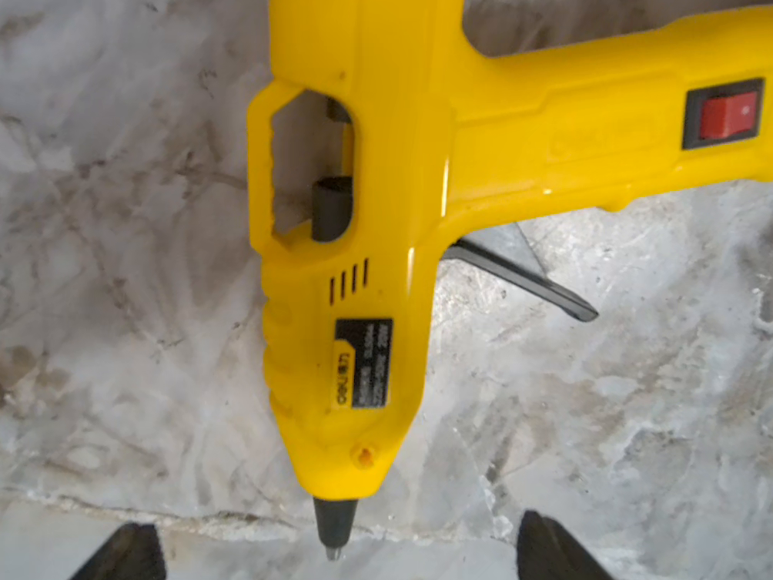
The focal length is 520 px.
Are my finger tips less than 0.04 m off from the yellow hot melt glue gun?
A. Yes B. No
Answer: B
